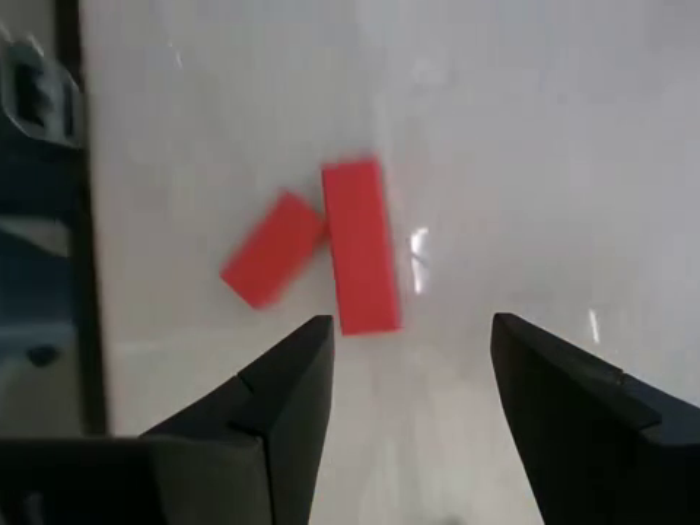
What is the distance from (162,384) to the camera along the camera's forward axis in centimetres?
28.7

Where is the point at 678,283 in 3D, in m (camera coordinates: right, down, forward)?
(0.159, 0.010, 0.218)

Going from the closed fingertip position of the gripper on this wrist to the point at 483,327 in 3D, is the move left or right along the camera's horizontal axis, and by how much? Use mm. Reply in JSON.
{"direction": "right", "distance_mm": 52}

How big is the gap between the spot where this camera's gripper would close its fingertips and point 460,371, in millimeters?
147

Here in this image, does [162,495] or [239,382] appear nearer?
[162,495]

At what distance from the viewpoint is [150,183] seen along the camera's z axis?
0.961 ft

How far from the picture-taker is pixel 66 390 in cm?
30.9

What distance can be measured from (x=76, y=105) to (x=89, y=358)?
15.4cm

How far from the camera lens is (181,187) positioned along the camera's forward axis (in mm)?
288

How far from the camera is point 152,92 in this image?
0.968 feet

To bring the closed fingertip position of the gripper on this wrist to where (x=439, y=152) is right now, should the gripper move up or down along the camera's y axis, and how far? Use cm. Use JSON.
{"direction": "up", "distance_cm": 7.7}

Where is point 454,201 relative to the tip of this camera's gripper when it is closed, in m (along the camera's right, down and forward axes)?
(0.038, -0.050, 0.138)

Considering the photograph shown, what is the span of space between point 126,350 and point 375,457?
163 mm

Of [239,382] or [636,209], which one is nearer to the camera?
[239,382]

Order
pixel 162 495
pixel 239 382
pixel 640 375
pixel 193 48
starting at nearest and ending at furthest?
pixel 162 495
pixel 239 382
pixel 640 375
pixel 193 48

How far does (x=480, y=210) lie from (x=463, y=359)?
0.256ft

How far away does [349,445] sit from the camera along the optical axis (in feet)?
0.84

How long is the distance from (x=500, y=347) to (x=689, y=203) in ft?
0.60

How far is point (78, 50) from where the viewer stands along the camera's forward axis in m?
0.31

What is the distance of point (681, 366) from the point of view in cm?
21.7

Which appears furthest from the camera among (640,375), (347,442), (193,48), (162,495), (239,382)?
(193,48)

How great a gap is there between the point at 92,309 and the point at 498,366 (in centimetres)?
27.6

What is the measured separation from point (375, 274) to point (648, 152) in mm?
148

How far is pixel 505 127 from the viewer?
24.1 cm

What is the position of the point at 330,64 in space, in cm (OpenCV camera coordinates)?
(-1.1, -11.1, 26.6)

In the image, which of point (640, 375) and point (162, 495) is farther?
point (640, 375)

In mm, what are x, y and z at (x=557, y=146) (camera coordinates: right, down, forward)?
(106, -59, 234)
